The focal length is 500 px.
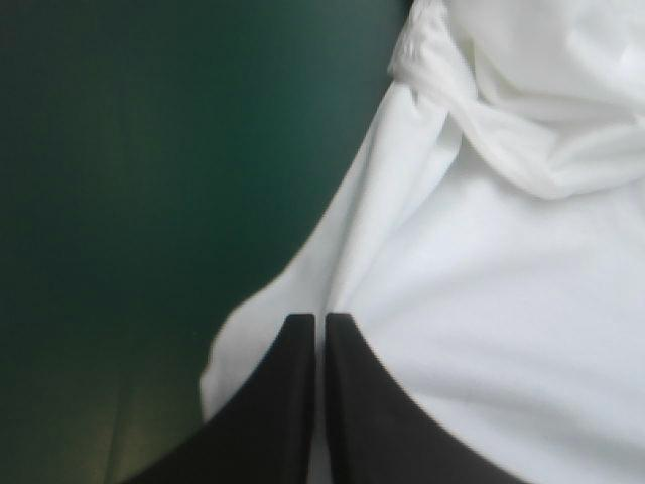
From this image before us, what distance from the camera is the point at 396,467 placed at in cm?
6.1

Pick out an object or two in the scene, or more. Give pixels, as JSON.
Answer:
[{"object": "white T-shirt", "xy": [484, 301]}]

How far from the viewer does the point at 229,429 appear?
0.073m

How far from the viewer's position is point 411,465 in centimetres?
6.2

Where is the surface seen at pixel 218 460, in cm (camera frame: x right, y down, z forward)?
(-1.3, 3.1, 6.3)

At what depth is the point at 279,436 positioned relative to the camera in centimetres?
6.9

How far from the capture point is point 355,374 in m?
0.088

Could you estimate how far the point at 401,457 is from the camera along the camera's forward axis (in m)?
0.064

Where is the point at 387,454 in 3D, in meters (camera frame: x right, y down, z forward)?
(0.009, 0.030, 0.064)

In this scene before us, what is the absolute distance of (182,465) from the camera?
0.205 feet

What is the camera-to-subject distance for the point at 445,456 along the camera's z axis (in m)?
0.064
